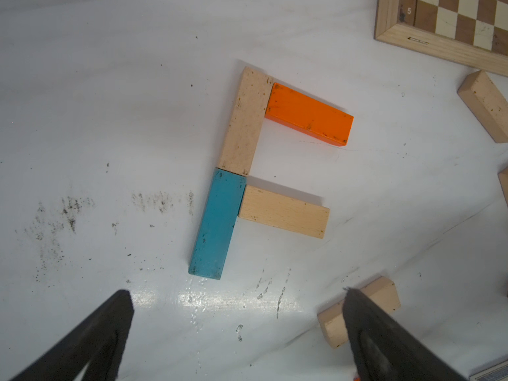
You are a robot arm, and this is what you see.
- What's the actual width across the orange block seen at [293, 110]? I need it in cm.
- About 3.2 cm, judging by the image.
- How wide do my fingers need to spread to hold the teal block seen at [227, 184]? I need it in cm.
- Looks like 2.8 cm.
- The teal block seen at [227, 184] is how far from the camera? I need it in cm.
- About 19.7 cm.
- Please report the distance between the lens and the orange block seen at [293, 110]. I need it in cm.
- I'd say 20.9 cm.
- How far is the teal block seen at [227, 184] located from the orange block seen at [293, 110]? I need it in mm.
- 90 mm or so.
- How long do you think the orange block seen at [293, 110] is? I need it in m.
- I'd put the orange block seen at [293, 110] at 0.087 m.
